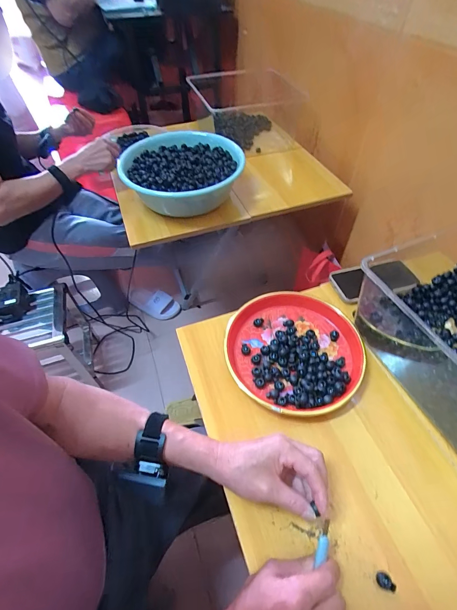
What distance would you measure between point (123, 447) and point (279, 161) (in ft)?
2.68

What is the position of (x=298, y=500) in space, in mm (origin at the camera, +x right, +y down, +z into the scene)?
(78, 220, 345)

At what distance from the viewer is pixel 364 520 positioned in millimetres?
372

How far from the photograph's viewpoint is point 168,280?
3.604 ft

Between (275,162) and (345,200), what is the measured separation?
8.86 inches

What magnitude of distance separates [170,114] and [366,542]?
2.00m

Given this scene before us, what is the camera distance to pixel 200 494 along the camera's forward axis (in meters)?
0.53

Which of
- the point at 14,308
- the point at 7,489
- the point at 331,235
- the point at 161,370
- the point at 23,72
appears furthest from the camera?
the point at 23,72

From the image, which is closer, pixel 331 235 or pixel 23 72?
pixel 331 235

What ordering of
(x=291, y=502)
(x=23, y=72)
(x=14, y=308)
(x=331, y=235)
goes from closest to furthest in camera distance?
(x=291, y=502)
(x=14, y=308)
(x=331, y=235)
(x=23, y=72)

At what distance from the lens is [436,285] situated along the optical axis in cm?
54.3

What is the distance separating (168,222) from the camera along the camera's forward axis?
711mm

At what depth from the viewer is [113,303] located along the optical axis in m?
1.07

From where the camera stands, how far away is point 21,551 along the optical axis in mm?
249

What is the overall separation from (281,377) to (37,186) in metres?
0.60

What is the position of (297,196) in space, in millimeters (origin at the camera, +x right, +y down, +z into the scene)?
(191, -300, 853)

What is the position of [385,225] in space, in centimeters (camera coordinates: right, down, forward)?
(39.4, -19.9, 77.0)

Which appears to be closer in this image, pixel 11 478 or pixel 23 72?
pixel 11 478

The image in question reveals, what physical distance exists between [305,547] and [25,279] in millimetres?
891

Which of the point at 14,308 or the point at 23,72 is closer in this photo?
the point at 14,308

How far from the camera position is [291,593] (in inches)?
11.37

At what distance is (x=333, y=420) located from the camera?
446 millimetres

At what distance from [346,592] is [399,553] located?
73mm
